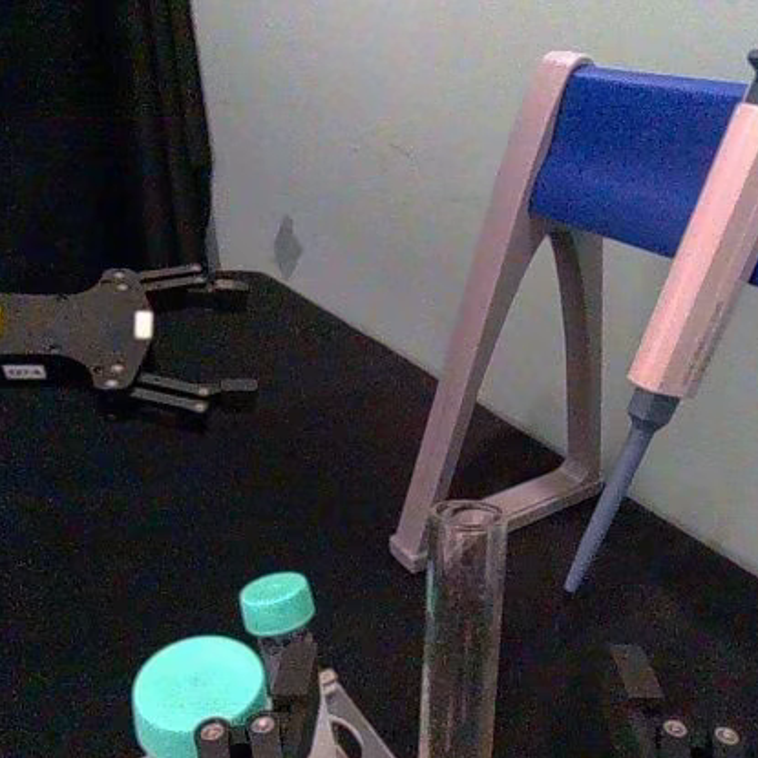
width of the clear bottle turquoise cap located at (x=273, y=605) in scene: 2.1 cm.
